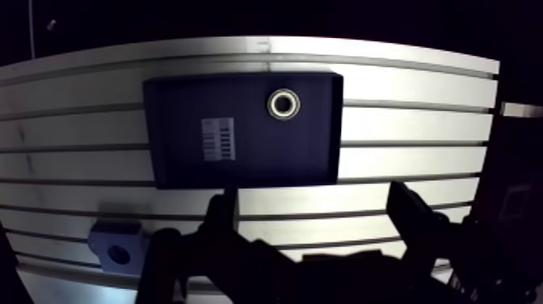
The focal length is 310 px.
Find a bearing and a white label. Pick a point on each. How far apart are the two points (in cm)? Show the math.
Bearing: at (284, 102), depth ~ 33.5 cm
White label: at (216, 139), depth ~ 35.1 cm
Gap in the image plane ~ 8.6 cm
Depth gap = 35.1 - 33.5 = 1.6 cm
Total distance = sqrt(gap in the image plane**2 + depth gap**2) = sqrt(8.6**2 + 1.6**2) = 8.7 cm
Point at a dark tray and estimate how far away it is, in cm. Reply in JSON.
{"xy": [242, 166], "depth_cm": 36.3}
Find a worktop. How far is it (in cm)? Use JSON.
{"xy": [419, 88], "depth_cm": 34.1}
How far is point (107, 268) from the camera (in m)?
0.40
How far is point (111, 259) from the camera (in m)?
0.39
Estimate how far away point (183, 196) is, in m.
0.38
